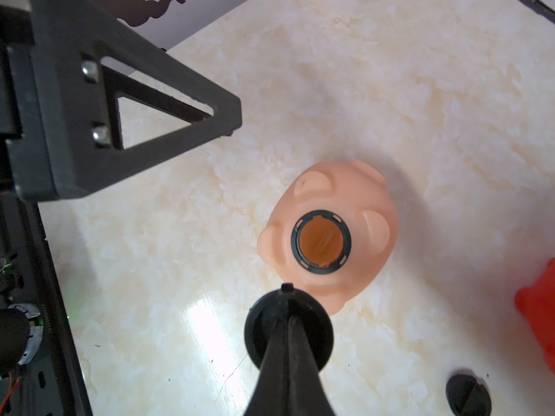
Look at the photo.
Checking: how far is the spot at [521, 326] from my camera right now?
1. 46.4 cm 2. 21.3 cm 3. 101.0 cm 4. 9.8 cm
2
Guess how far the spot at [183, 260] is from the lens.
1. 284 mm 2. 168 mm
1
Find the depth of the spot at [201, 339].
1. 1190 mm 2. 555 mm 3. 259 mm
3
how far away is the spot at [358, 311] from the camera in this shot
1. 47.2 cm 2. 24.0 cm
2
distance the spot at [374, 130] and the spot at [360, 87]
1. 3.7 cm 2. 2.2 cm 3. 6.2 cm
3
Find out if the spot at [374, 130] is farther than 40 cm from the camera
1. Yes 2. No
2
